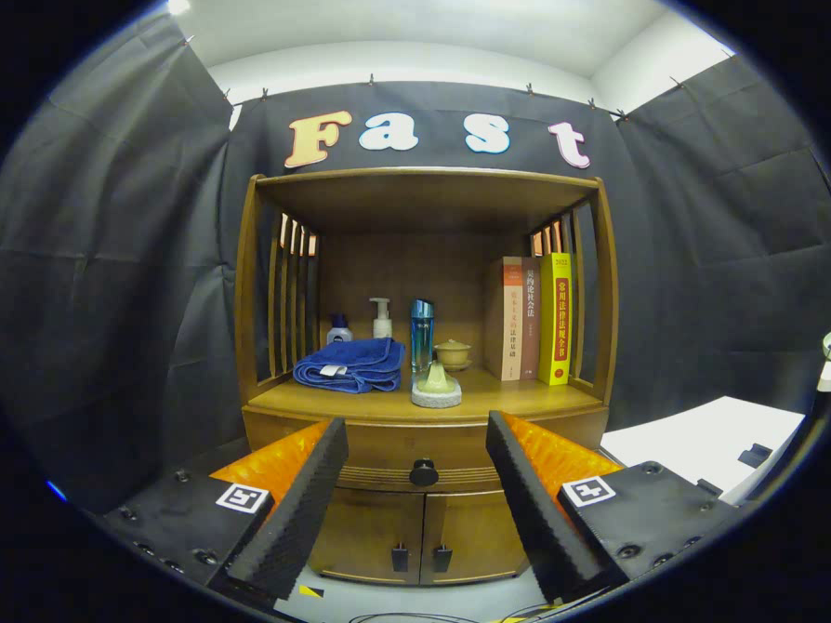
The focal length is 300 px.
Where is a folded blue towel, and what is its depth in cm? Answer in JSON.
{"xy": [349, 365], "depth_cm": 52.0}
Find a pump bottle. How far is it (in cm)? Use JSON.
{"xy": [381, 317], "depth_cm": 73.3}
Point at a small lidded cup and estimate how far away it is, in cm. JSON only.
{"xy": [453, 353], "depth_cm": 66.6}
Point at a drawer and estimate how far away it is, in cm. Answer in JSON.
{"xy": [419, 469], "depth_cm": 33.8}
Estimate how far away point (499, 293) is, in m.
0.609
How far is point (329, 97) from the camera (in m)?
1.130
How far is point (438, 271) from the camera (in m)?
0.765
